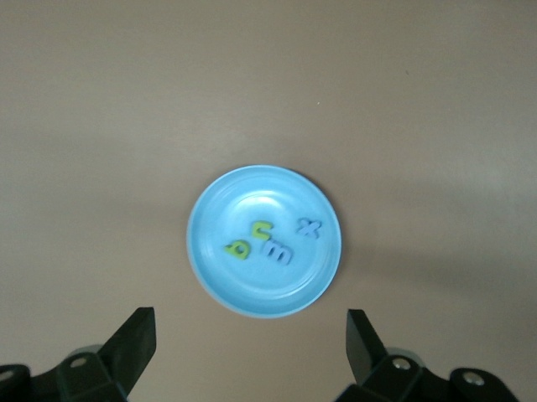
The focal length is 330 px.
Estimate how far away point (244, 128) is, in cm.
42.9
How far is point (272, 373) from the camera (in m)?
0.46
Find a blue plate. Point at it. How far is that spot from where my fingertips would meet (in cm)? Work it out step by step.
Where the fingertips would meet: pixel (250, 327), depth ≈ 16.4 cm
Blue plate: pixel (263, 234), depth ≈ 42.8 cm
Forward = object depth - fingertip depth = 42.8 - 16.4 = 26.4 cm
Right of the fingertips ≈ 0.1 cm
Down from the fingertips ≈ -2.2 cm
Distance = sqrt(forward^2 + right^2 + down^2) = sqrt(26.4^2 + 0.1^2 + (-2.2)^2) = 26.5 cm
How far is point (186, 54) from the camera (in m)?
0.43
